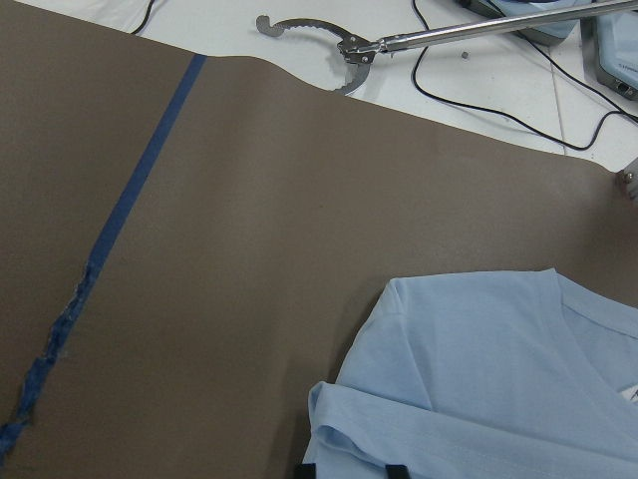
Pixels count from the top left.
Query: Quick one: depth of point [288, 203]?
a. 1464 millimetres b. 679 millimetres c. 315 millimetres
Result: c
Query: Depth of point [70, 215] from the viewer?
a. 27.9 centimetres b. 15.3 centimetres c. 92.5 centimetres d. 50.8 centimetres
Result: a
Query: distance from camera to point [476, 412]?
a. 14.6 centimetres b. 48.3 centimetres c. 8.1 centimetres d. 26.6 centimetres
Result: d
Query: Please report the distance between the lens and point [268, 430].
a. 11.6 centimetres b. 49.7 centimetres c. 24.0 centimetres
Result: c
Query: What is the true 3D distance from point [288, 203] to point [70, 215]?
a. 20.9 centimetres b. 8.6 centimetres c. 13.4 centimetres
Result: c
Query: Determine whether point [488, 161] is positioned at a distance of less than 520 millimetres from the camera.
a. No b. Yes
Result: b
